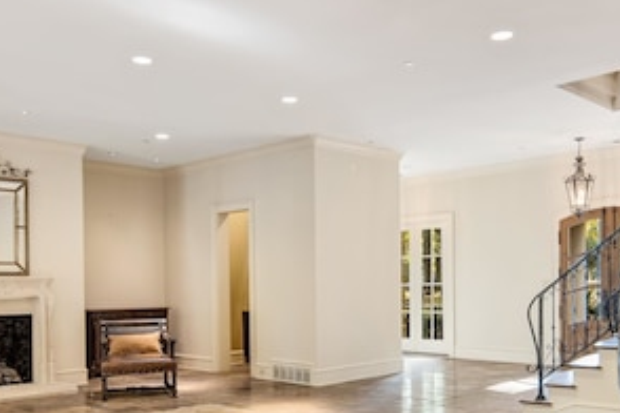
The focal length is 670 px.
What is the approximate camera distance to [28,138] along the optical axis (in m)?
8.26

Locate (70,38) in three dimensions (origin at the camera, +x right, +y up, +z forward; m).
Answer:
(-1.73, 1.19, 5.08)

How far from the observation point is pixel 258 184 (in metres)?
8.98

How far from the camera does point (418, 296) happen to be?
36.9ft

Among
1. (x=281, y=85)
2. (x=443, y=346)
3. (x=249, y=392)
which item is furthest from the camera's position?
(x=443, y=346)

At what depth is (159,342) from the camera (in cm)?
758

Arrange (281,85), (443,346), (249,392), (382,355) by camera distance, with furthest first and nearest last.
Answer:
(443,346), (382,355), (249,392), (281,85)

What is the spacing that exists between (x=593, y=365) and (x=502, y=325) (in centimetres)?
433

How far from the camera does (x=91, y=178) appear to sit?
389 inches

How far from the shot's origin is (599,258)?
895 centimetres

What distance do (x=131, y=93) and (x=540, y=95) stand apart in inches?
154

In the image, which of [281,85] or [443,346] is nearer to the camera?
[281,85]

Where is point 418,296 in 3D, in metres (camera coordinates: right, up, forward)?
(1.86, -1.55, 11.26)

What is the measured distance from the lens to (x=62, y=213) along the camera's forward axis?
846 centimetres

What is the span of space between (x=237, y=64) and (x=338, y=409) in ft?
10.8

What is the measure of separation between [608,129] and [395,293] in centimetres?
335

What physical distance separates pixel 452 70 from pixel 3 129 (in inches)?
202

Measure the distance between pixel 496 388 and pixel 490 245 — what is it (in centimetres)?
332

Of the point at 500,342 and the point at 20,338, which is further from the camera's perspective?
the point at 500,342

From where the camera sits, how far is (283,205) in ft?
28.1

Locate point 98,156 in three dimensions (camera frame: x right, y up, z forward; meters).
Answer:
(-2.94, 0.65, 9.55)

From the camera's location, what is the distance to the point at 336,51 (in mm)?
5340

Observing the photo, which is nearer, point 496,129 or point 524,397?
point 524,397
